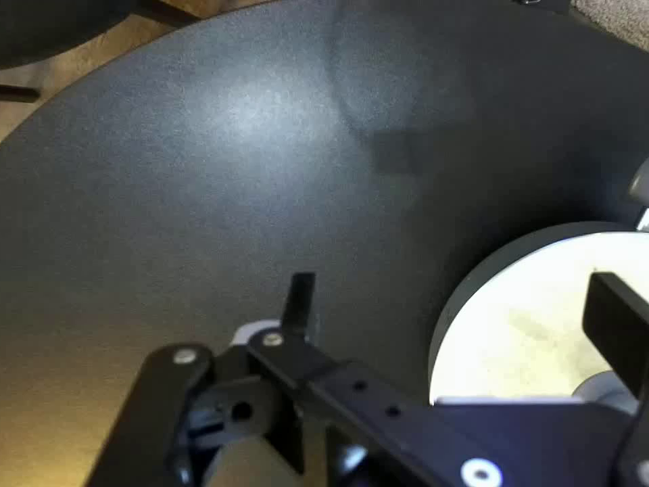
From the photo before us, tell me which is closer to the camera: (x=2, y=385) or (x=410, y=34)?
(x=410, y=34)

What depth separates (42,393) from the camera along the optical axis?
0.520 m

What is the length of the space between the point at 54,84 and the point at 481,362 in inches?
53.56

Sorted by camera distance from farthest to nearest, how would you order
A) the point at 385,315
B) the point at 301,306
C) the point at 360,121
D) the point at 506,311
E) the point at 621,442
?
the point at 385,315 → the point at 360,121 → the point at 506,311 → the point at 301,306 → the point at 621,442

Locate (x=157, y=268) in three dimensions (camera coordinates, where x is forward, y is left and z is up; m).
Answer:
(0.473, 0.154, -0.024)

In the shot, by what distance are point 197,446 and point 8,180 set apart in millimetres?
446

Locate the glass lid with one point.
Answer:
[534, 338]

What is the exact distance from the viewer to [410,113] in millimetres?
413

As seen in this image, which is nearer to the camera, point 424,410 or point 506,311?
point 424,410

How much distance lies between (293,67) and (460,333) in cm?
25.5

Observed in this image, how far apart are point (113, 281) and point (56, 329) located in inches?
3.11

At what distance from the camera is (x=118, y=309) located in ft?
1.601

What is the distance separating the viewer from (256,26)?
1.339 feet

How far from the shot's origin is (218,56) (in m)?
0.417

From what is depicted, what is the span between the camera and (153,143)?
442mm

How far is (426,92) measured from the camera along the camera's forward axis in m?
0.408

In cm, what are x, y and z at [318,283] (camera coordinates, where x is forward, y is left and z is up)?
(46.0, 0.5, -3.7)

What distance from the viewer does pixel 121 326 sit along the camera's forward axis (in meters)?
0.493

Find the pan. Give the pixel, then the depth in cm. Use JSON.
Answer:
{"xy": [477, 289], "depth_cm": 38.0}
